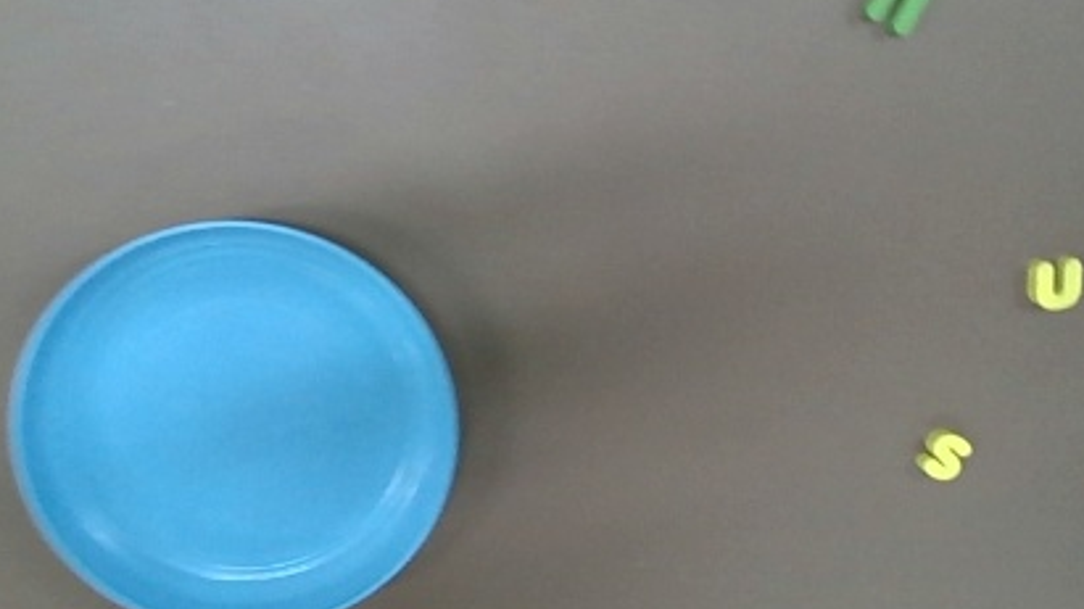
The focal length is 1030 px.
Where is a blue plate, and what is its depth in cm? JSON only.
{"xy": [236, 396], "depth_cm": 47.5}
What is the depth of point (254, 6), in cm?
44.2
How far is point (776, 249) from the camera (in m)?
0.485
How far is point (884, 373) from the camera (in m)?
0.504
